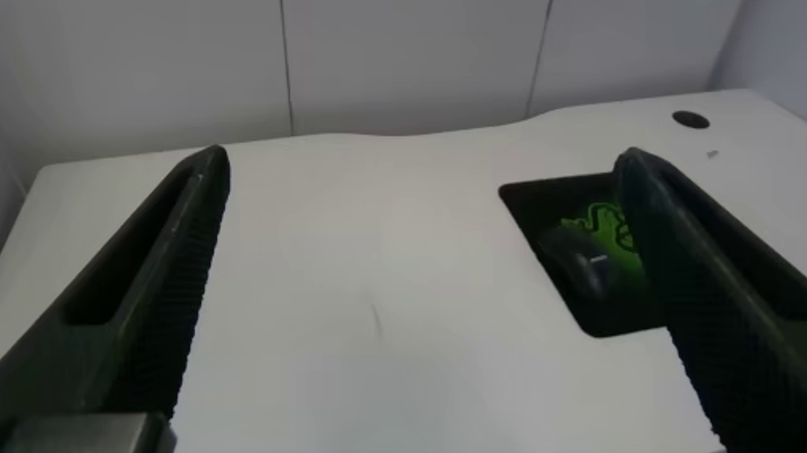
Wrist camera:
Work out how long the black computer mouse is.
3.8in
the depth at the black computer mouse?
21.8in
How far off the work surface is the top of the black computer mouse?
0.8in
